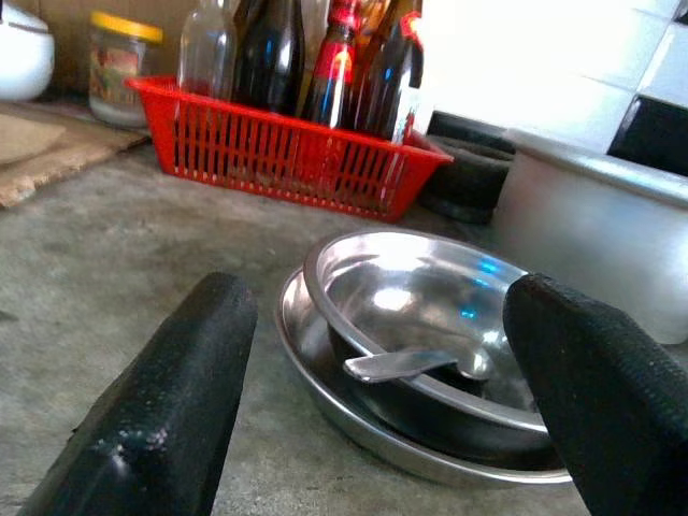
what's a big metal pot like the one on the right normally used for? It's normally used for cooking food, such as soups or stews, in large amounts.
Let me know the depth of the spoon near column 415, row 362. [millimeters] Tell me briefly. Depth: 154 mm.
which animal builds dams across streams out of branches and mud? the beaver
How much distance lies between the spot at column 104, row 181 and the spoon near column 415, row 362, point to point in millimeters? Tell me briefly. Best guess: 346 mm.
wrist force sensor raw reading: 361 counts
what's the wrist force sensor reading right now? The wrist force sensor reads 361 counts.
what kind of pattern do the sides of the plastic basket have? The sides have rows of narrow vertical slots.
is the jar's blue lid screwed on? The lid is yellow, not blue.
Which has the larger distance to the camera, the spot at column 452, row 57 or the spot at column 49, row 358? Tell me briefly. The spot at column 452, row 57, I'd say.
